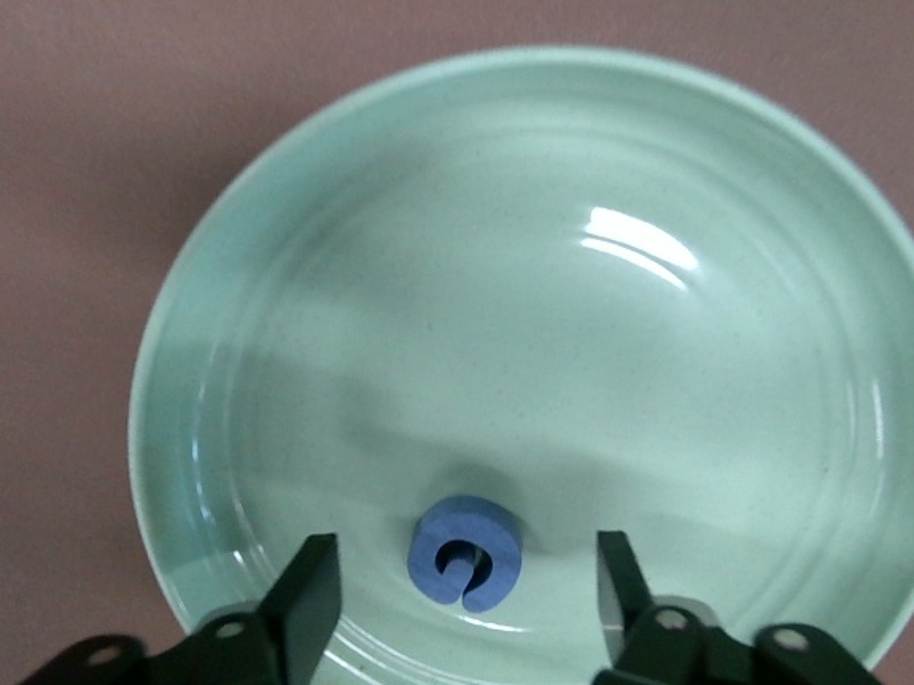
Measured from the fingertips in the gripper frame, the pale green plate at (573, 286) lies 2.7 cm to the right, 7.2 cm up and 0.1 cm back.
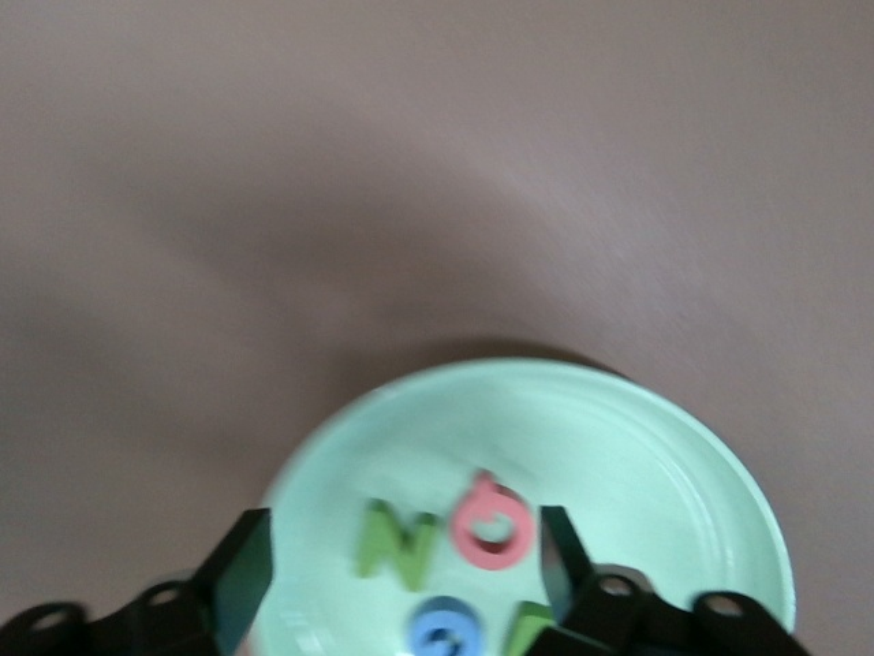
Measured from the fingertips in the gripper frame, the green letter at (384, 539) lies 1.1 cm to the left, 2.8 cm down and 4.2 cm forward.
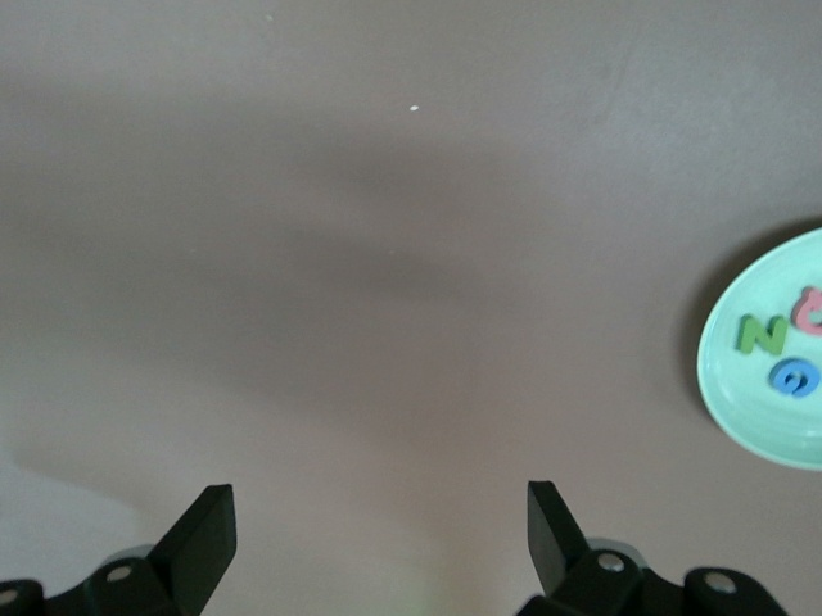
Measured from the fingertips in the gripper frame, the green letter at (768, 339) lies 28.7 cm to the right, 1.2 cm up and 21.7 cm forward.
